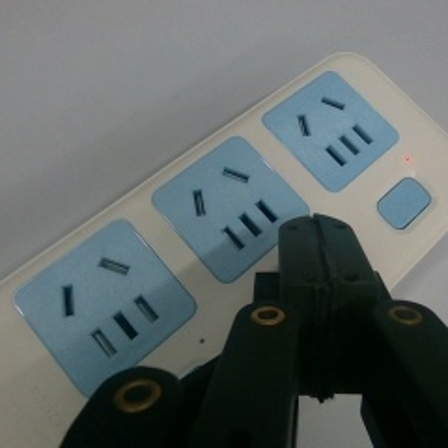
How wide does the button near (404, 200) measure in inches?
Answer:
Around 0.4 inches
